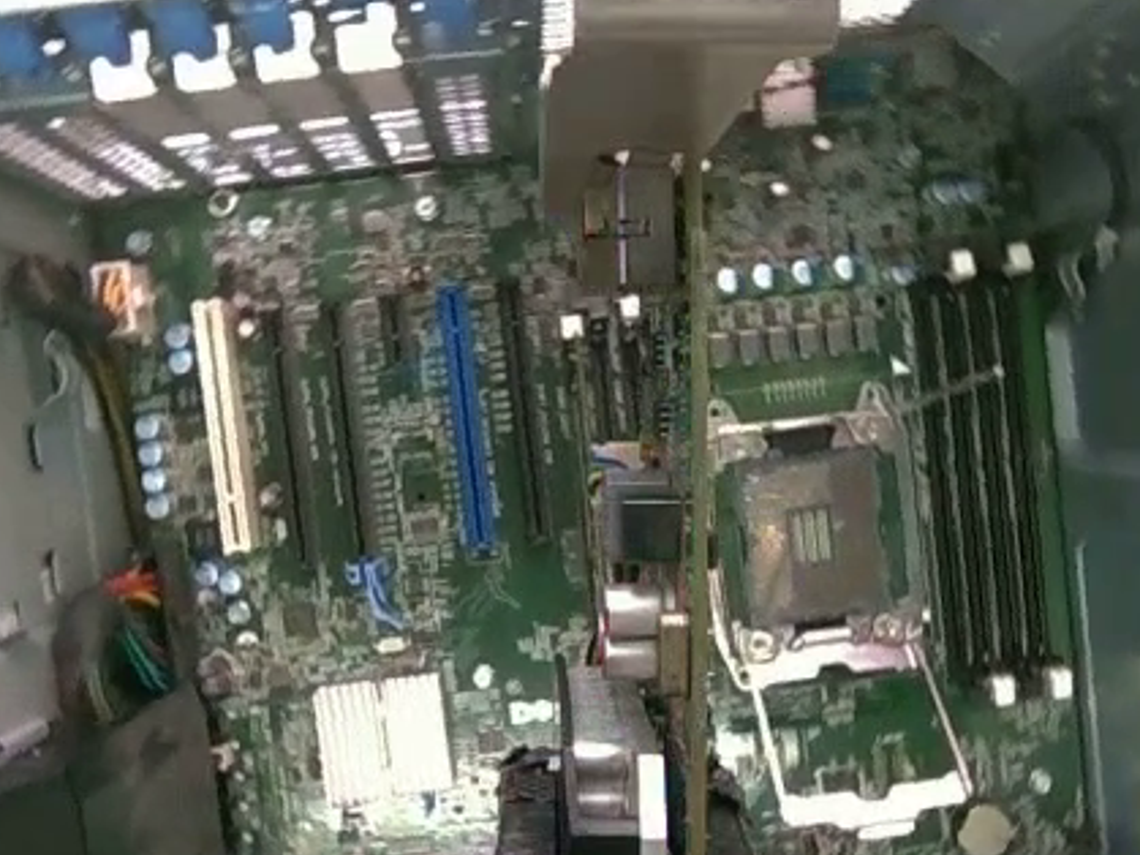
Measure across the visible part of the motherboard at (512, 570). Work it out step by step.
Real span ≈ 30.8 cm
Opposite edges: (194, 638), (1048, 456)
Span in pixels = √((1048 − 194)² + (638 − 456)²) = 873 px
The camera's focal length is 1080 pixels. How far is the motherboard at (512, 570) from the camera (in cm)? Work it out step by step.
Distance = focal length × real span / span in pixels = 1080 × 30.8 / 873 = 38.1 cm
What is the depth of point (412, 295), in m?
0.373
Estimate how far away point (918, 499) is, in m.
0.379
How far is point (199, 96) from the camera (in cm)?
27.7
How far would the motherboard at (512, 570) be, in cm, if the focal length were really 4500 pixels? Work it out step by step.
Distance = focal length × real span / span in pixels = 4500 × 30.8 / 873 = 158.8 cm
